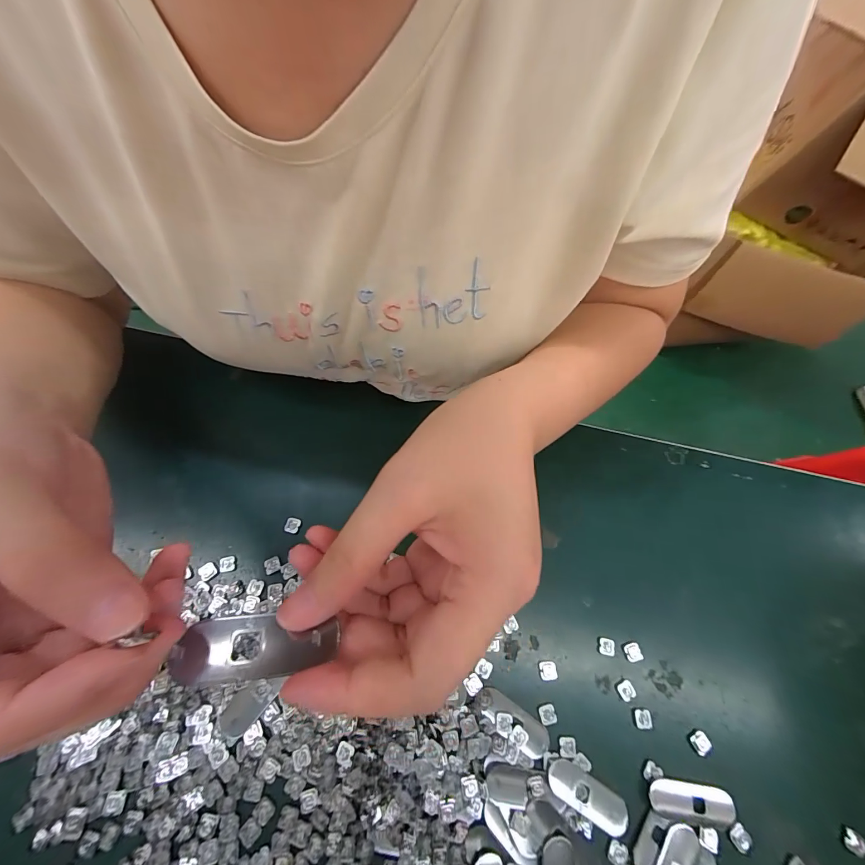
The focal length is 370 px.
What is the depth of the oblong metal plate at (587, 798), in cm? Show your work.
Opposite edges: (548, 767), (628, 826)
Actual size ≈ 5.8 cm
Apparent size = √((628 − 548)² + (826 − 767)²) = 99 px
Depth = focal length × actual size ÷ apparent size = 370 × 5.8 ÷ 99 = 21.7 cm
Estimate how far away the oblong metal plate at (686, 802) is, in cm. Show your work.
Opposite edges: (648, 795), (735, 809)
Actual size ≈ 5.2 cm
Apparent size = √((735 − 648)² + (809 − 795)²) = 88 px
Depth = focal length × actual size ÷ apparent size = 370 × 5.2 ÷ 88 = 21.9 cm
